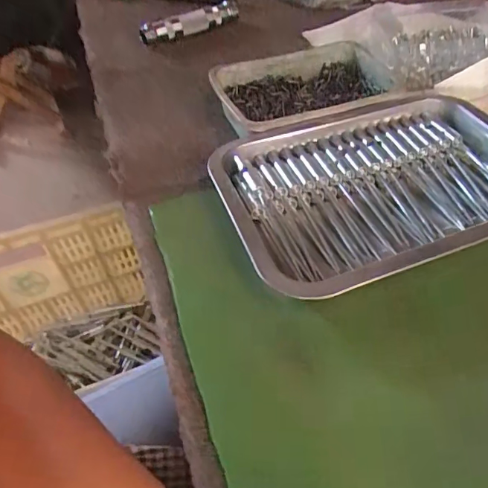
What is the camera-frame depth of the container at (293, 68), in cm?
49.2
